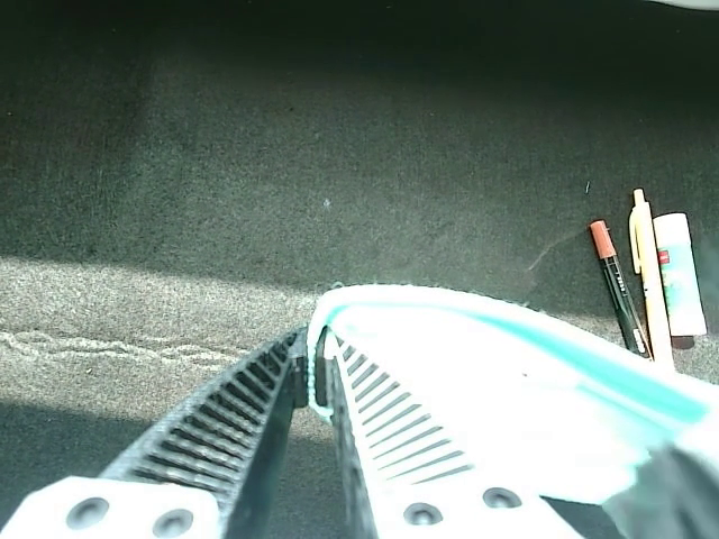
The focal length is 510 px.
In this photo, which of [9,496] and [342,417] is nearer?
[342,417]

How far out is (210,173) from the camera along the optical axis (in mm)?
277

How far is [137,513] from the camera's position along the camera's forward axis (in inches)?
2.69

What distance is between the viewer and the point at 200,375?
0.271m

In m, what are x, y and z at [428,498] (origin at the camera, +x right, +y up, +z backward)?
(0.010, -0.033, -0.076)

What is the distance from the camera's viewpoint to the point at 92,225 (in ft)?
0.898

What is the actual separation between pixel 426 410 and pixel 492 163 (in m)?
0.212

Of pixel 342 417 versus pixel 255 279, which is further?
pixel 255 279

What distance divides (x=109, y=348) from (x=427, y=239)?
0.181m

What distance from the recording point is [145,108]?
0.907 ft

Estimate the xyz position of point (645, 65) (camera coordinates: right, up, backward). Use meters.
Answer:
(0.160, 0.119, -0.287)

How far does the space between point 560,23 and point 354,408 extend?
10.74 inches

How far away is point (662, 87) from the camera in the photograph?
0.287 meters

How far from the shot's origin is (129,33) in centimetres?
27.7

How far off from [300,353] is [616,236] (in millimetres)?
219

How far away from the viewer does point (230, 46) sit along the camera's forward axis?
0.914 ft

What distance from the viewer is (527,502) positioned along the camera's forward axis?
0.248ft

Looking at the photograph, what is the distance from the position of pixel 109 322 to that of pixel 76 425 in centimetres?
5.6

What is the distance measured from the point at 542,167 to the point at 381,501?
24.7 centimetres

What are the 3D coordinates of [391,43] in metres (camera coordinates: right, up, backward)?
(0.016, 0.129, -0.282)
